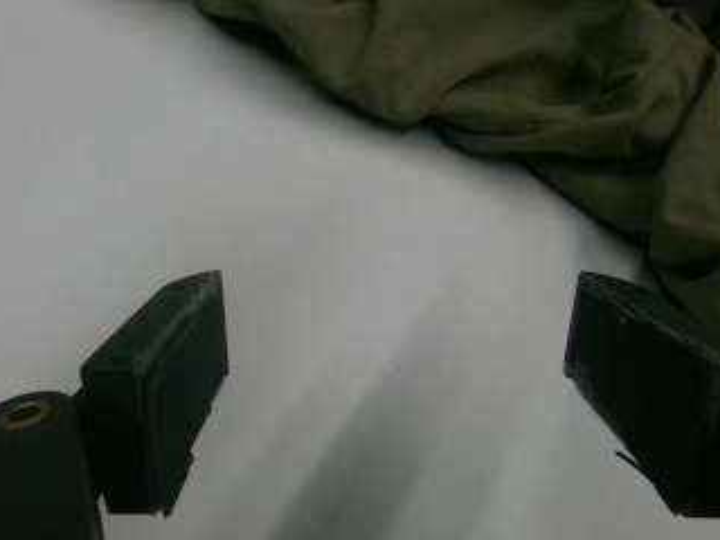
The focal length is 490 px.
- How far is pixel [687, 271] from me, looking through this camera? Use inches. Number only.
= 7.0
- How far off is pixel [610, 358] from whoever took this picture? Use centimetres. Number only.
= 8.2
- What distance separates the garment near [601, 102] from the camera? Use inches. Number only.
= 7.6
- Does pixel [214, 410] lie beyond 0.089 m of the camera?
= Yes.
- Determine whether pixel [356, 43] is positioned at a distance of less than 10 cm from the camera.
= No.
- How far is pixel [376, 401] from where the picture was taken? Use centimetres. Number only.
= 14.6
